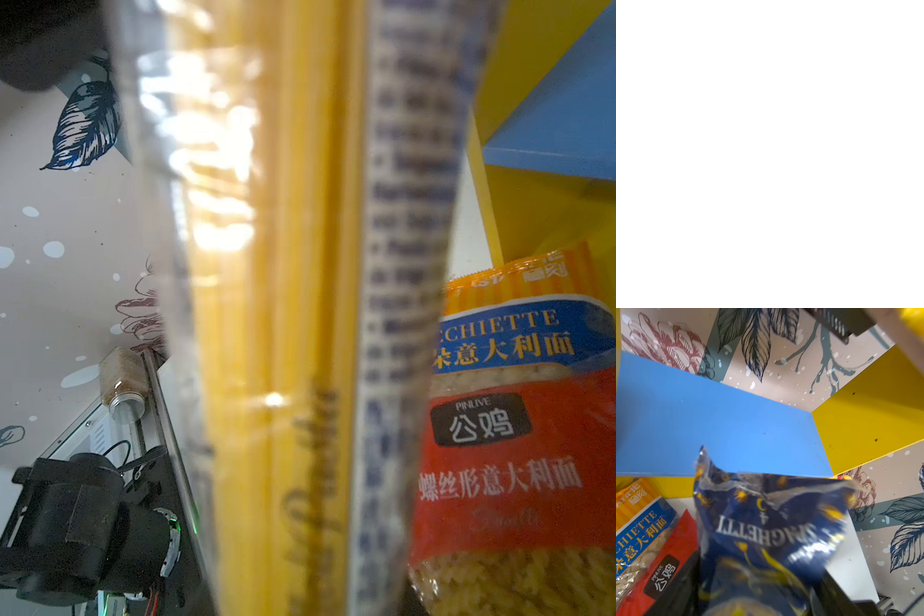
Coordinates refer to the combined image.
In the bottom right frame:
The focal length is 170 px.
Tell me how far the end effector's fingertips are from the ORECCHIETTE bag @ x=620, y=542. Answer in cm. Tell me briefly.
About 27.0 centimeters straight-line.
